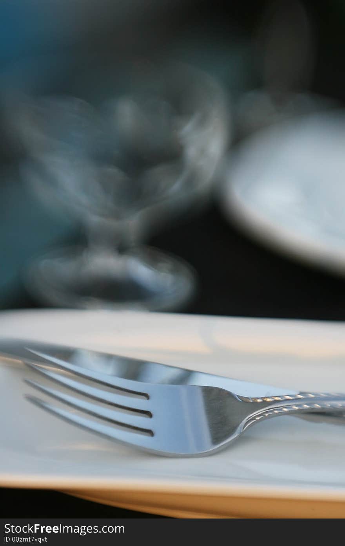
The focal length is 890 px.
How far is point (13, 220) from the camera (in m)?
0.460
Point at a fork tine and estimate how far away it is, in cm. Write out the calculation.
Location: (95, 426)
Opposite edges: (26, 397), (150, 446)
Span in the image = sqrt((150 - 26)**2 + (446 - 397)**2) = 133 px
Real span ~ 4.2 cm
Distance from the camera = focal length * real span / span in the image = 890 * 4.2 / 133 = 28.1 cm
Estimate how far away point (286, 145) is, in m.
0.504
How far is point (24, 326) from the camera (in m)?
0.308
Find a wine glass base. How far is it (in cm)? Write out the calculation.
Location: (110, 279)
Opposite edges: (27, 276), (194, 283)
Span in the image = sqrt((194 - 27)**2 + (283 - 276)**2) = 167 px
Real span ~ 7.6 cm
Distance from the camera = focal length * real span / span in the image = 890 * 7.6 / 167 = 40.5 cm
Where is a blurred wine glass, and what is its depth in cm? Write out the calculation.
Location: (123, 181)
Opposite edges: (88, 306), (153, 68)
Span in the image = sqrt((153 - 88)**2 + (306 - 68)**2) = 247 px
Real span ~ 11.3 cm
Distance from the camera = focal length * real span / span in the image = 890 * 11.3 / 247 = 40.7 cm
